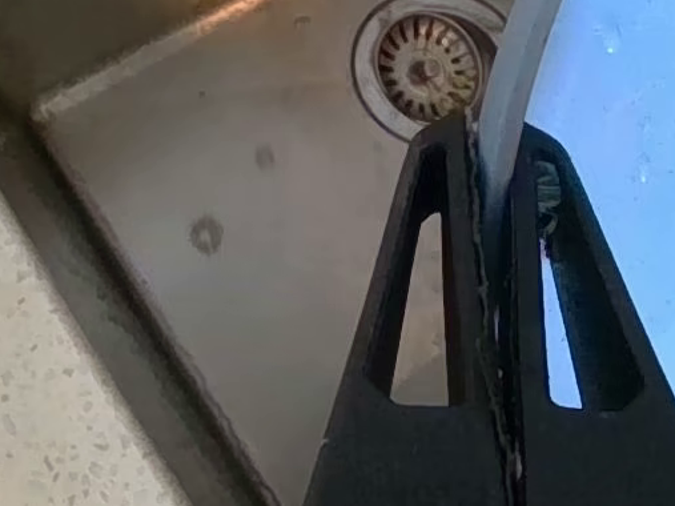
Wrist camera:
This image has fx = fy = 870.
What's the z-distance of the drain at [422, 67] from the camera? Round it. The depth is 22 in.
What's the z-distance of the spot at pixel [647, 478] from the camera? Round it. The depth is 3 in.
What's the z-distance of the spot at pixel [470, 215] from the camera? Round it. The depth is 4 in.
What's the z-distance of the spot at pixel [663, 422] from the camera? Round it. The depth is 3 in.
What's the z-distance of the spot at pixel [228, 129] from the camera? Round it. The depth is 21 in.
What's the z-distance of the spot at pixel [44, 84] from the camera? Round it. The depth is 20 in.
